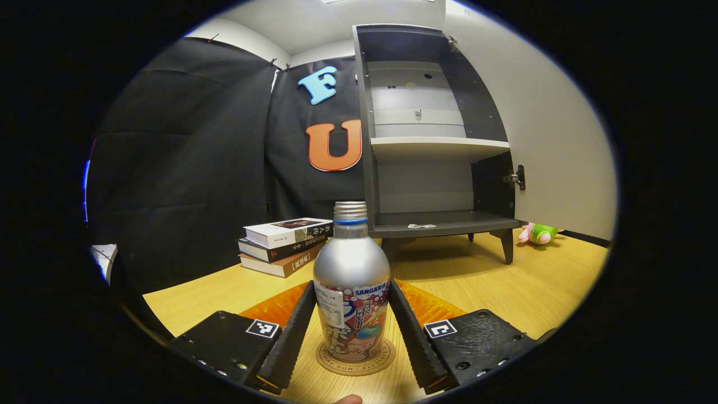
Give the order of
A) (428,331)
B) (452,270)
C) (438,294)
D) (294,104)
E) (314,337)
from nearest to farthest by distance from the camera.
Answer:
1. (428,331)
2. (314,337)
3. (438,294)
4. (452,270)
5. (294,104)

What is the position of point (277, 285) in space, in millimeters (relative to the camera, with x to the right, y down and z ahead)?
(-176, 204, 329)

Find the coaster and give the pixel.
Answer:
(356,368)

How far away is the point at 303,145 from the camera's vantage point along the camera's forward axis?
2.681 ft

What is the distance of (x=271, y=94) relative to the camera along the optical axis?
833 millimetres

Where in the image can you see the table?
(533, 286)

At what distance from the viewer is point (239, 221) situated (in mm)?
688

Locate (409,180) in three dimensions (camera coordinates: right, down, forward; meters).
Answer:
(0.169, -0.088, 0.560)

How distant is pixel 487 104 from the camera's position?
0.32 metres

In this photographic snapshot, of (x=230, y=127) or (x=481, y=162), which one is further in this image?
(x=230, y=127)

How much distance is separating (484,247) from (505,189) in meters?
0.25

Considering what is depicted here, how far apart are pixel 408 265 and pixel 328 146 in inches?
25.98

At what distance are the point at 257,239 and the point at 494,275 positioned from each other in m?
0.58

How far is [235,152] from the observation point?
67.3cm

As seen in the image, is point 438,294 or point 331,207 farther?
point 331,207

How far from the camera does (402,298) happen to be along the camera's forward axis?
0.337 feet

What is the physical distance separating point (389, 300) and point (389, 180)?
0.49 metres

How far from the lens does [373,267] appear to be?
4.31 inches

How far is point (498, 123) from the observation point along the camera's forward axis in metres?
0.30
